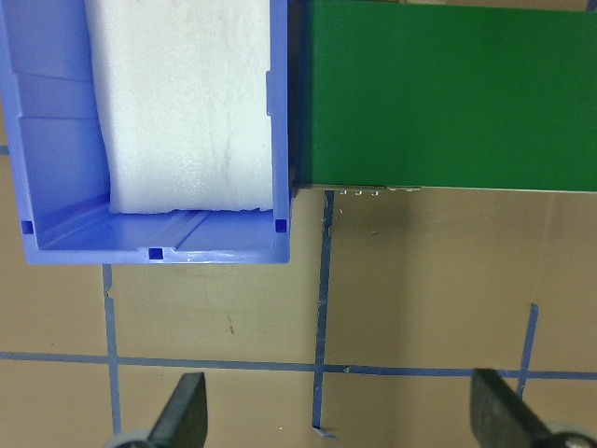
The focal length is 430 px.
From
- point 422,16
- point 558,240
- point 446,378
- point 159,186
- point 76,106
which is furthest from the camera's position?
point 446,378

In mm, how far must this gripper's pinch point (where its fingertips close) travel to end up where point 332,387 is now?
377

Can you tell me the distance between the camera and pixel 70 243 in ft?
1.11

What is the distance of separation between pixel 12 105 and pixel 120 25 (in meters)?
0.13

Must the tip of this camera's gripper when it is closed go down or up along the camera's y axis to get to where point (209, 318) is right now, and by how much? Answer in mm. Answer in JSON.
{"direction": "down", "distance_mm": 48}

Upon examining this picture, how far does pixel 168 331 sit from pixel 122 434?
6.02 inches

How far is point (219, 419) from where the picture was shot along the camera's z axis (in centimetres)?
52.2

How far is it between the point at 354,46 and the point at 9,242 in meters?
0.41

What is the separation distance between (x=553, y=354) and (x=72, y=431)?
583 mm

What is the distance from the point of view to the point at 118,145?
16.00 inches

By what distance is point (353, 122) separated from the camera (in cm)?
36.6

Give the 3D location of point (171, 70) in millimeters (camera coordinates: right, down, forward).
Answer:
(-118, -141, 392)

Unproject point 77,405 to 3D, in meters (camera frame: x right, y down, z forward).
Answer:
(-0.268, 0.216, 0.518)

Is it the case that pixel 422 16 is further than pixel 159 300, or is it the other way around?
pixel 159 300

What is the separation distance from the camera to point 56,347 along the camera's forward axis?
50.0 cm

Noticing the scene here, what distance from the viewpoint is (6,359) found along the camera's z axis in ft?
1.65

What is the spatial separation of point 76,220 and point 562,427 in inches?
23.26

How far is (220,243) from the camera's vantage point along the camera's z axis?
34.0 cm

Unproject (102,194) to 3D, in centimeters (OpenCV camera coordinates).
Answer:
(-19.1, -3.0, 41.6)

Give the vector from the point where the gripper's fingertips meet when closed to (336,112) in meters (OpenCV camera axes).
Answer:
(0.017, -0.153, 0.204)

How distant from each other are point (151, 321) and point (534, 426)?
44.9cm

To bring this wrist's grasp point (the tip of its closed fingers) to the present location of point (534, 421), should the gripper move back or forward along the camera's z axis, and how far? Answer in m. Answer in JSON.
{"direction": "back", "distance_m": 0.050}

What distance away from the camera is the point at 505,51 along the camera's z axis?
1.158 ft

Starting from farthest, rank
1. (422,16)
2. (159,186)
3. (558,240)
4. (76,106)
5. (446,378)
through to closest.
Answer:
(446,378)
(558,240)
(159,186)
(76,106)
(422,16)

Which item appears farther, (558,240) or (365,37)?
(558,240)

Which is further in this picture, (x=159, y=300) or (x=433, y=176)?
(x=159, y=300)

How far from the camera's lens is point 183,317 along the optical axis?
0.49 meters
